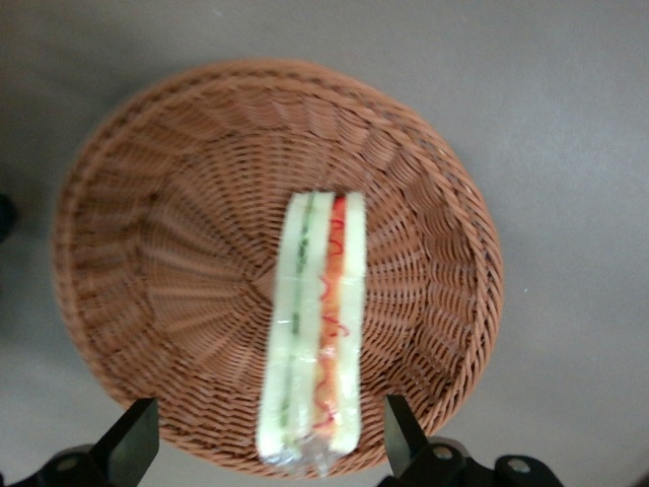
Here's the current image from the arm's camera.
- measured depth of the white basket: not in view
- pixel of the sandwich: [313, 324]
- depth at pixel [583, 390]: 313 mm
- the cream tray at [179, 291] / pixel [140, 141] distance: not in frame
